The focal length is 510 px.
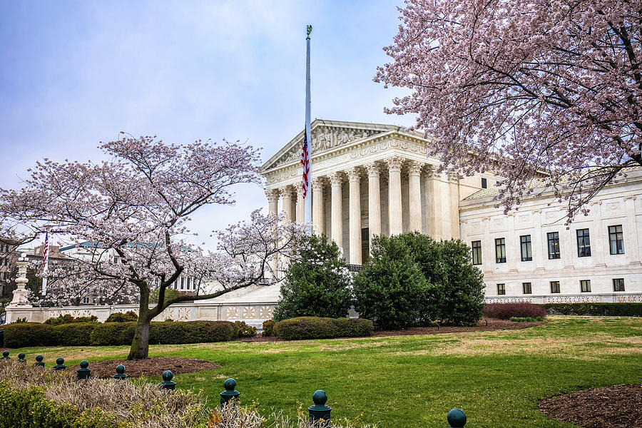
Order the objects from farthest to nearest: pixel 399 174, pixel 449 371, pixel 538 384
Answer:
pixel 399 174 → pixel 449 371 → pixel 538 384

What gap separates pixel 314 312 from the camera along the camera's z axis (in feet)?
85.3

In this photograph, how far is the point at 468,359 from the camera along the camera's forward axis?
14375 mm

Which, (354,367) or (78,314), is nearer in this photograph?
(354,367)

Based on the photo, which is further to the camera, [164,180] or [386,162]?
[386,162]

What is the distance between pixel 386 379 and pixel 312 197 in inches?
1948

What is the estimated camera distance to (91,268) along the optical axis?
53.3ft

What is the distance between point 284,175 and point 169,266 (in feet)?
150

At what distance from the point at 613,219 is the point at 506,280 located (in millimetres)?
11608

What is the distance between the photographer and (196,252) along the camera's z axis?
1745cm

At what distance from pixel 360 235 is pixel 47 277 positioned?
3829cm

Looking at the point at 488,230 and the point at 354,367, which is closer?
the point at 354,367

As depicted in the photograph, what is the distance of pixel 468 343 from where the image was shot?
1925cm

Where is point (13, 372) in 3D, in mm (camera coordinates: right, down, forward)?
(-5262, 2720, 8750)

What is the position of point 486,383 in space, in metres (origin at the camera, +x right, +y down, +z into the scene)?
(3.47, 3.56, 10.72)

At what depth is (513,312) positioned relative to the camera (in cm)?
3309

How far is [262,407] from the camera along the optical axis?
8.98 meters

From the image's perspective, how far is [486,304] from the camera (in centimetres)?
3791

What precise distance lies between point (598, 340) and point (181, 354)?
601 inches

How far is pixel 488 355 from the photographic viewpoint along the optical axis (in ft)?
50.1

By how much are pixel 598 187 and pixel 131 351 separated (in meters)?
13.6

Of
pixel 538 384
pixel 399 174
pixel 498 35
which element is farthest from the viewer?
pixel 399 174

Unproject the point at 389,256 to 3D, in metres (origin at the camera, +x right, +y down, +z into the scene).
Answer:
(3.86, 2.38, 28.64)
